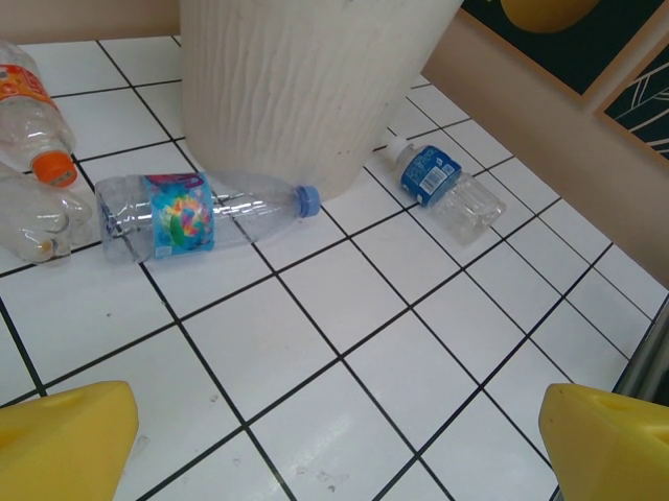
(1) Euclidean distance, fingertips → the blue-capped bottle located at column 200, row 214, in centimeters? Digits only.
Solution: 26.7
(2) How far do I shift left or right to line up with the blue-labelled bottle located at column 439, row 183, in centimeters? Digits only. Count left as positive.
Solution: -12.0
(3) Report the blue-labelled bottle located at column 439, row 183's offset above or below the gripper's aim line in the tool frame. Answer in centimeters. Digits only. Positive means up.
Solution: -6.8
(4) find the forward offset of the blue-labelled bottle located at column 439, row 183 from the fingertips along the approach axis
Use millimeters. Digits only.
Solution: 397
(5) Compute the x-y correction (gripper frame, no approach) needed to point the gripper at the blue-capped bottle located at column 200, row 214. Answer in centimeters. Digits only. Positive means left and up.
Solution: [10.9, -4.7]
